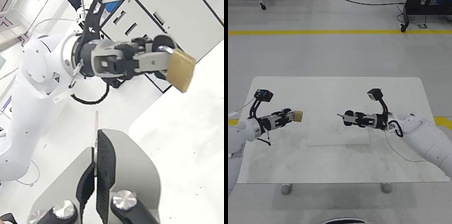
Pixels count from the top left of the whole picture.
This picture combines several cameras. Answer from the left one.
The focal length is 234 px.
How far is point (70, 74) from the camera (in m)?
0.398
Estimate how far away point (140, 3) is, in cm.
170.8
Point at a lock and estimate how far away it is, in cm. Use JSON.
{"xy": [182, 68], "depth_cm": 26.6}
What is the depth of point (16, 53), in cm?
553.3
